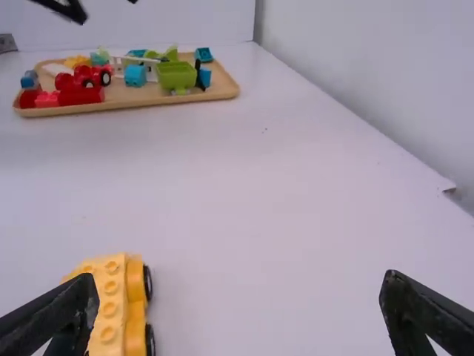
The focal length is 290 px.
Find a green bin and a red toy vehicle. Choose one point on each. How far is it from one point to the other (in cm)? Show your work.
Green bin: pixel (176, 75), depth ~ 49.4 cm
Red toy vehicle: pixel (91, 76), depth ~ 51.8 cm
Difference across the image ~ 15.9 cm
Depth difference = 51.8 - 49.4 = 2.4 cm
Straight-line distance = sqrt(difference across the image**2 + depth difference**2) = sqrt(15.9**2 + 2.4**2) = 16.1 cm
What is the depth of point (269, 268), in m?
0.26
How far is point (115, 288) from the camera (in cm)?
19.3
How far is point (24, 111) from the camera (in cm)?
43.5
